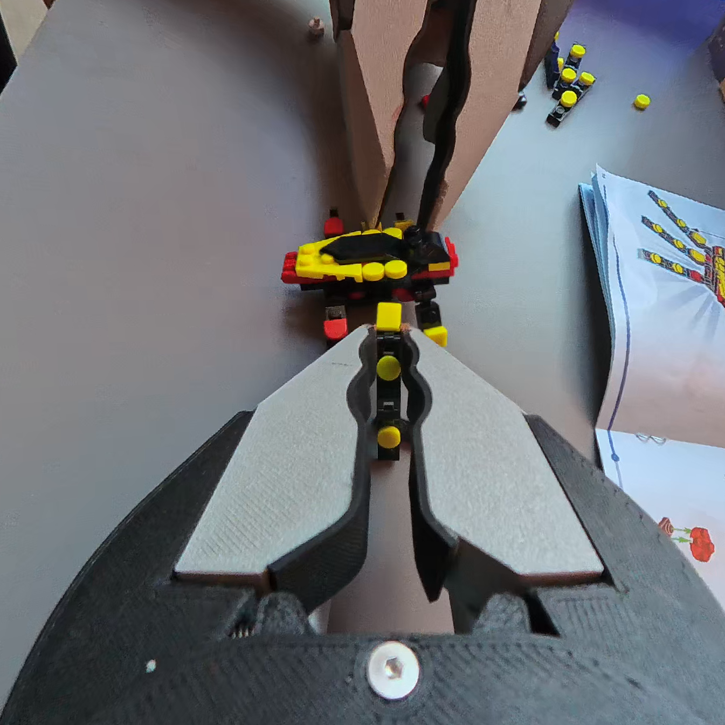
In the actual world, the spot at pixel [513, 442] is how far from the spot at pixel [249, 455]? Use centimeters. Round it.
5 centimeters
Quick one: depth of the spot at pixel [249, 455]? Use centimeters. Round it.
9 centimeters
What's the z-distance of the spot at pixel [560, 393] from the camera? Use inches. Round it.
7 inches
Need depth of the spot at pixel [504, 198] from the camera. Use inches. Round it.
8 inches
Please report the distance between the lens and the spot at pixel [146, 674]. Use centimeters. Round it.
5 centimeters
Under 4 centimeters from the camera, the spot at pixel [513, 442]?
no
